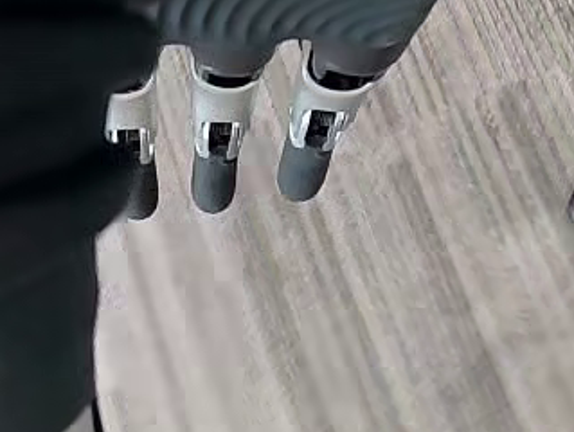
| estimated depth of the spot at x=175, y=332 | 61.9 centimetres. |
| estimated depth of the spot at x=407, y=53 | 61.8 centimetres. |
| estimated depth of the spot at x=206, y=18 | 8.1 centimetres. |
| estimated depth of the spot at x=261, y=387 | 60.3 centimetres. |
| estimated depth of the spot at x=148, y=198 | 16.7 centimetres. |
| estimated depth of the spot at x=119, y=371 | 62.3 centimetres. |
